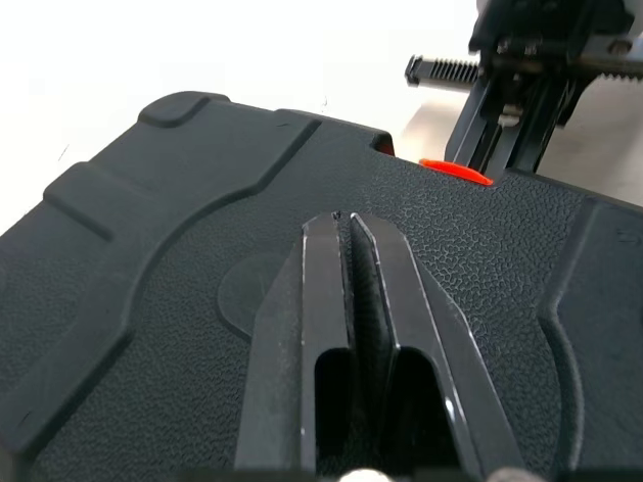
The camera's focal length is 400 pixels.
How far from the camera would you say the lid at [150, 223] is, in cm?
About 12.7 cm from the camera.

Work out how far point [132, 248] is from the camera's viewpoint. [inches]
Around 4.7 in.

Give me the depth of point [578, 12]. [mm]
The camera is 137 mm from point [578, 12].

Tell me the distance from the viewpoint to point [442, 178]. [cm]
I'd say 12.0 cm.

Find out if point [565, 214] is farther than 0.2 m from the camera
nope

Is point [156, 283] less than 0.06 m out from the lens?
nope

